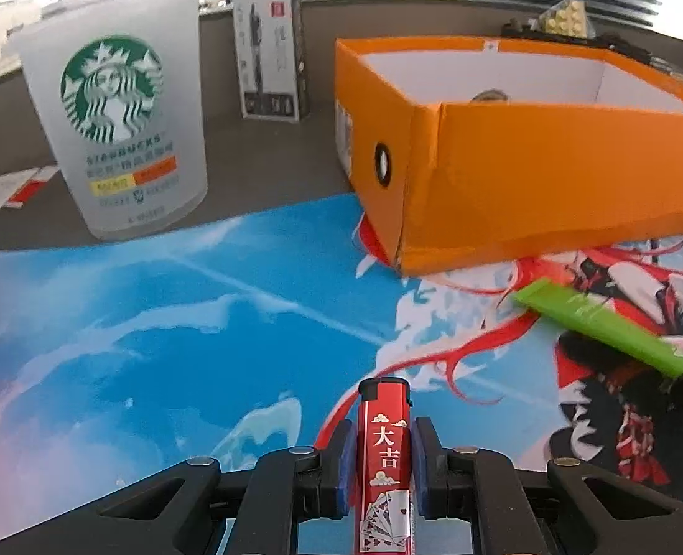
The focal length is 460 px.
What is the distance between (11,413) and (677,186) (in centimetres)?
44.5

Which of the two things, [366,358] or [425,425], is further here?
[366,358]

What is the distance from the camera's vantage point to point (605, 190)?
249 millimetres

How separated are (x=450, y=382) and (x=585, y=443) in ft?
0.228

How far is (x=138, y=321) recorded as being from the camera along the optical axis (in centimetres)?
25.3

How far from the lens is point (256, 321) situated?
9.74 inches

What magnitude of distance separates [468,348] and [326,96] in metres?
0.415

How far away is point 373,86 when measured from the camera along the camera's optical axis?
264 millimetres

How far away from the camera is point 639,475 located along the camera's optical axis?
0.158 m

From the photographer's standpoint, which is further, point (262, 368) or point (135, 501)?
point (262, 368)

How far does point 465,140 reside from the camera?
21.6 cm

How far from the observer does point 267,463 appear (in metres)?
0.091

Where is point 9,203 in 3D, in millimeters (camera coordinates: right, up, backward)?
(-367, 89, -413)

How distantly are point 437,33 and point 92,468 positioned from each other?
1.833 feet

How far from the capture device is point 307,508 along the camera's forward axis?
0.298ft

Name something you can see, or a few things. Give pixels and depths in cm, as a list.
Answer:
- red lighter (386, 460): 12.0 cm
- printed desk mat (139, 335): 24.5 cm
- open orange box (562, 180): 23.7 cm
- small product box (269, 55): 45.0 cm

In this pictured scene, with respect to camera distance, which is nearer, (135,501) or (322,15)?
(135,501)

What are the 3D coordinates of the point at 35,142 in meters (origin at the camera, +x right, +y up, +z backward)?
(-0.393, 0.178, -0.482)
